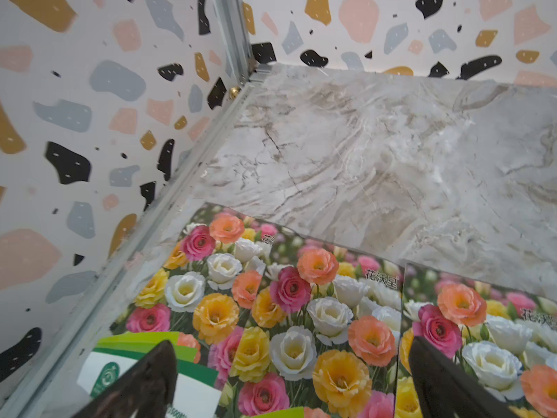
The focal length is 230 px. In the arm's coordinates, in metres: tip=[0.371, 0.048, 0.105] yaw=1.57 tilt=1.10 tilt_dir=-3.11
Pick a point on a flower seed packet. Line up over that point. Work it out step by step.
Flower seed packet: pixel (316, 354)
Spot straight below the gripper: (302, 373)
Gap right in the image ~ 0.011 m
Gap up in the image ~ 0.010 m
Image right, in the arm's axes = (cos(yaw), sin(yaw)) = (cos(1.57), sin(1.57)) = (0.001, 1.000)
Image up, in the arm's axes = (-sin(yaw), cos(yaw)) = (-1.000, 0.001)
Move = gap right * image right + gap up * image up = 0.011 * (0.001, 1.000) + 0.010 * (-1.000, 0.001) = (-0.010, 0.011) m
New position = tip + move = (0.371, 0.048) + (-0.010, 0.011) = (0.361, 0.059) m
Distance to move = sqrt((-0.010)**2 + 0.011**2) = 0.015 m
Lined up before moving (within 0.02 m)? 0.015 < 0.02, so yes
